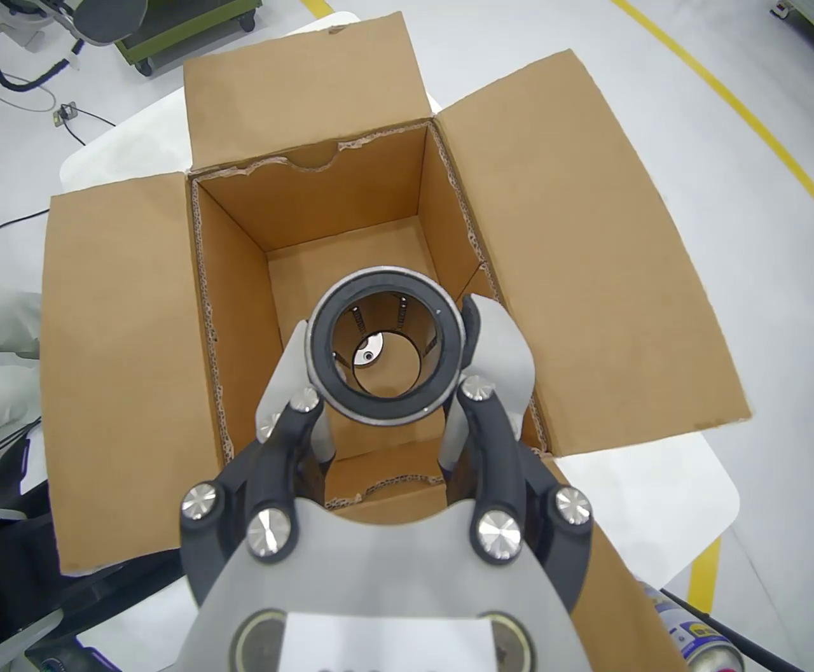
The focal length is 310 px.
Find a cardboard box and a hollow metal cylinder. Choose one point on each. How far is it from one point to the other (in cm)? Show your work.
Cardboard box: at (176, 286), depth ≈ 24.3 cm
Hollow metal cylinder: at (379, 300), depth ≈ 10.5 cm
Difference across the image ≈ 17.2 cm
Depth difference = 24.3 - 10.5 = 13.8 cm
Straight-line distance = √(difference across the image² + depth difference²) = √(17.2² + 13.8²) = 22.1 cm
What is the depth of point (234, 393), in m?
0.251
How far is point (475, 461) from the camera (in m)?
0.074
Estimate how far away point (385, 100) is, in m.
0.274
